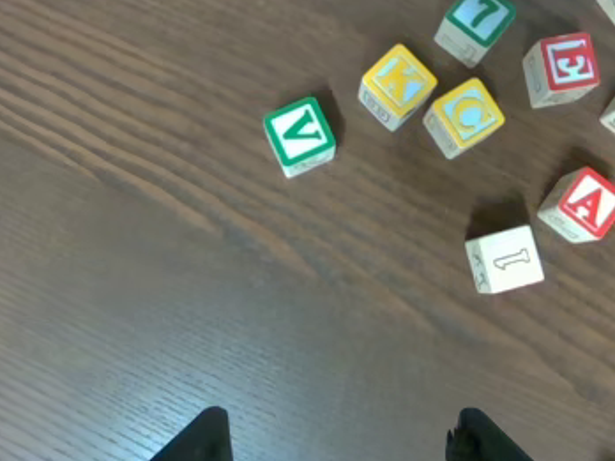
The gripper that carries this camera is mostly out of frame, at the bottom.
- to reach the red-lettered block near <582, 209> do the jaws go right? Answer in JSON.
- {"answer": true}
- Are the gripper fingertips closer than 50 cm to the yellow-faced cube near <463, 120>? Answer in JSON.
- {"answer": true}
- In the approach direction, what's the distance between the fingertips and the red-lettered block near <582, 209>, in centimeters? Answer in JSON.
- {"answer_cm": 21.0}
